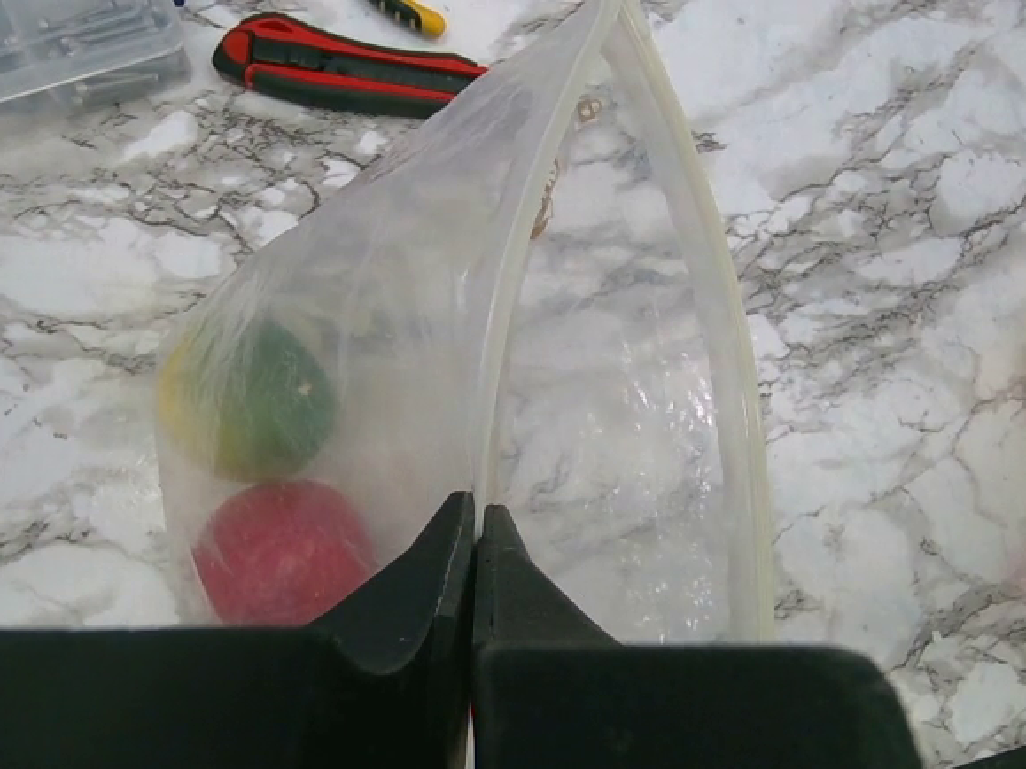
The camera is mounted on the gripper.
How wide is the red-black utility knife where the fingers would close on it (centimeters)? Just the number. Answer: 3.4
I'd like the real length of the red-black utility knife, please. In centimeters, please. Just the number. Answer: 11.8
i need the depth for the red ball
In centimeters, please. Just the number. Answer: 27.4
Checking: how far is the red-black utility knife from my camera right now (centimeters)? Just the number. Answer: 34.2
